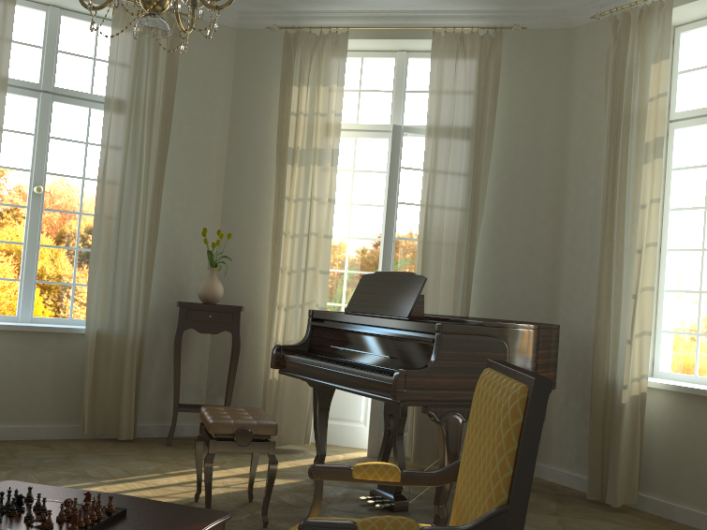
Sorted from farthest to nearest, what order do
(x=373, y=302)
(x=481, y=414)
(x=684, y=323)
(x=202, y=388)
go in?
(x=202, y=388) → (x=684, y=323) → (x=373, y=302) → (x=481, y=414)

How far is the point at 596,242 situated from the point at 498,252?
2.60 feet

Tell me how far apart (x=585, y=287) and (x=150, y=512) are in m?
4.15

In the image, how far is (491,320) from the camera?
5060mm

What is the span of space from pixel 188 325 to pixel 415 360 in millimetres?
2610

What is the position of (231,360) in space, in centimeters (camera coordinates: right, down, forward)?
(-100, 79, 686)

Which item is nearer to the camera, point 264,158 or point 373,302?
point 373,302

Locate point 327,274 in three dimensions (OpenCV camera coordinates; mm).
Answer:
(-209, 79, 6656)

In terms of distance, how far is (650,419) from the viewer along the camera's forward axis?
5.49 m

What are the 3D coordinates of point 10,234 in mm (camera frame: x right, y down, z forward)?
(-2682, -238, 6559)

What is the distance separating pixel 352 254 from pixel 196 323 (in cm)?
146

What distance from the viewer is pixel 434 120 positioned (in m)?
6.46

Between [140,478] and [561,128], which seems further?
[561,128]

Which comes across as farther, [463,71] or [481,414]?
[463,71]

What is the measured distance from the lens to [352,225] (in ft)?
23.4

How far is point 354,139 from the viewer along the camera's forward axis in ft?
23.6

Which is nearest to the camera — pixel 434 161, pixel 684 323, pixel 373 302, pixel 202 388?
pixel 373 302

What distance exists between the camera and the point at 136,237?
6522 millimetres

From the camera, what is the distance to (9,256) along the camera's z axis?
6556mm

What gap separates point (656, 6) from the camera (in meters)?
5.53

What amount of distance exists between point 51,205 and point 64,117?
72 cm

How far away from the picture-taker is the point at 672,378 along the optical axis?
18.8 feet

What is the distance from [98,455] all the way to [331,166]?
2806 mm
